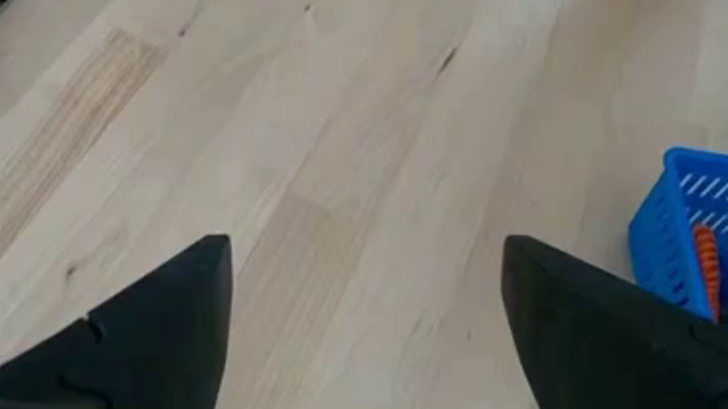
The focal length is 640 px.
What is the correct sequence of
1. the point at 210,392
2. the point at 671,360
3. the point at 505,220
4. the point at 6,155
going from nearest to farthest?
the point at 671,360 → the point at 210,392 → the point at 6,155 → the point at 505,220

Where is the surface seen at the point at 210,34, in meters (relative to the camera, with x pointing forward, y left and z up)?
(0.348, 0.086, 0.095)

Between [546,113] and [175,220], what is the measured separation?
0.22m

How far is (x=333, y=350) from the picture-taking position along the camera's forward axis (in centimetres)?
28.7

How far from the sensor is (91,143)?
0.30 metres

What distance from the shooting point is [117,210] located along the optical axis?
292 mm

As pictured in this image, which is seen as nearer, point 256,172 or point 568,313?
point 568,313

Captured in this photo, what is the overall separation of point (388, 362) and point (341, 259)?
0.05 m

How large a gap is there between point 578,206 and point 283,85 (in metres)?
0.17

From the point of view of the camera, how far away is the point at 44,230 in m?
0.28

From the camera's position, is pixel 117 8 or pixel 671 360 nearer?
pixel 671 360

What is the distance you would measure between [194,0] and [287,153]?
0.368ft

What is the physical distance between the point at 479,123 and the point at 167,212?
6.94 inches

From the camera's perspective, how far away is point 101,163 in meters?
0.30

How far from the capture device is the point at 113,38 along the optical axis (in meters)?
0.33

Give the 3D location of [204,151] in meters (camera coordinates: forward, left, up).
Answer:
(0.316, 0.080, 0.027)

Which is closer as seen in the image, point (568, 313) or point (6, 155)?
point (568, 313)

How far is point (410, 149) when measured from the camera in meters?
0.34

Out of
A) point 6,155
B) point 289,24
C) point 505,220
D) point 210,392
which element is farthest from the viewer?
point 289,24

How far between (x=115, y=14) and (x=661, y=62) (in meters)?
0.34

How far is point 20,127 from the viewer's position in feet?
0.98

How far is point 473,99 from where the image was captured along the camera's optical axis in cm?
36.8

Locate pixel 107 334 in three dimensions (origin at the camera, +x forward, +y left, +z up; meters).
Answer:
(0.068, 0.028, -0.014)
